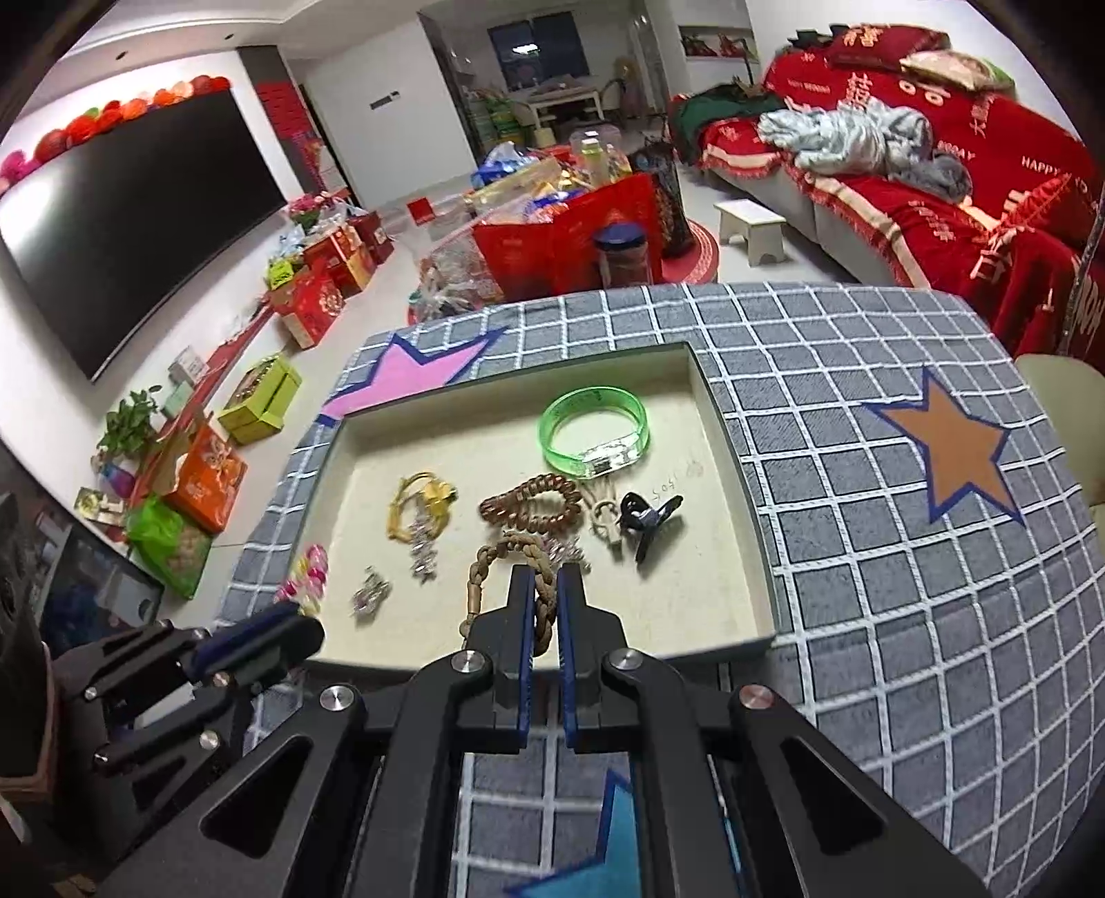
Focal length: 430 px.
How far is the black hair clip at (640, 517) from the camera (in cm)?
23.4
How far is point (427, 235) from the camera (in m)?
0.785
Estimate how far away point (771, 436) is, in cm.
25.3
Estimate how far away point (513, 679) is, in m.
0.075
